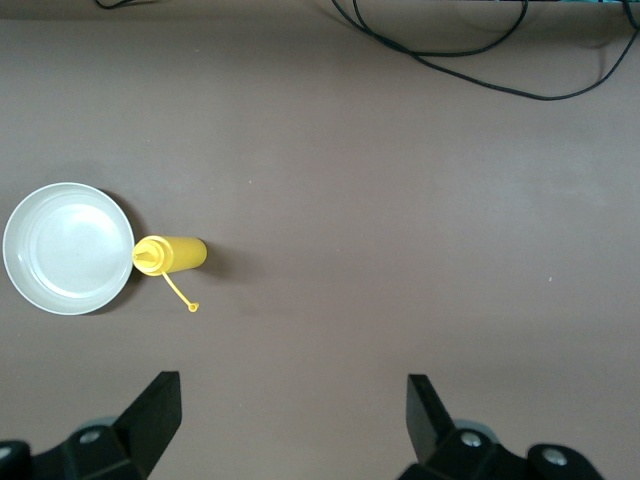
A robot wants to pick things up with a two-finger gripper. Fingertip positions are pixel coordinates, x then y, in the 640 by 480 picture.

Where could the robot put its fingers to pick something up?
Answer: [[142, 219], [158, 293]]

